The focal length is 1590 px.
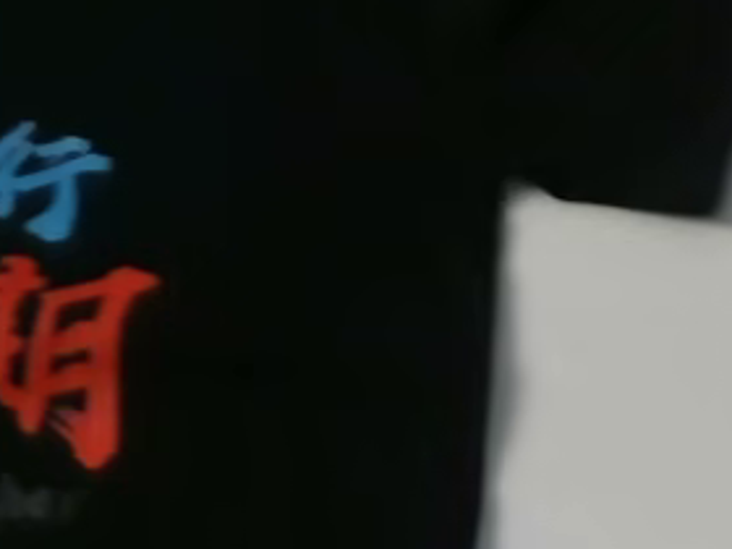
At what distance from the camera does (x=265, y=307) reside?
1.569 ft

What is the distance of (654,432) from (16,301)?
0.628 feet

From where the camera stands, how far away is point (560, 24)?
51.9 cm

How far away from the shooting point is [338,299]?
477 mm

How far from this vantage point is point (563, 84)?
1.664 ft

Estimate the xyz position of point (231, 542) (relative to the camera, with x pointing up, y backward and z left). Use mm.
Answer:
(-74, -443, 37)

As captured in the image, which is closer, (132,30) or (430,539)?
(430,539)

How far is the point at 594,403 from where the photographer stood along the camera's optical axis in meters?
0.45

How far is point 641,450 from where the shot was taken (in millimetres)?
445

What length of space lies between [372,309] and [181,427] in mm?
65

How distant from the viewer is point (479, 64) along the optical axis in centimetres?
51.4

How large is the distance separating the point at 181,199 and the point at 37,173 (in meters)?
0.04

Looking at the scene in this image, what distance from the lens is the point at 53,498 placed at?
45.5cm

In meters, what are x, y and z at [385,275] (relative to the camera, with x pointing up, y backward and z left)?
(0.000, -0.479, -0.006)

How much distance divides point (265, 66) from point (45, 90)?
0.07m

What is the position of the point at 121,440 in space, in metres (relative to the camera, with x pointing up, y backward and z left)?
(-0.048, -0.461, 0.069)

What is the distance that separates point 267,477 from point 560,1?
0.19 m

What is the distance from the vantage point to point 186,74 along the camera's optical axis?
519 mm

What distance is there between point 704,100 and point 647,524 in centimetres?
14.4

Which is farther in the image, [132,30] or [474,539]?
[132,30]
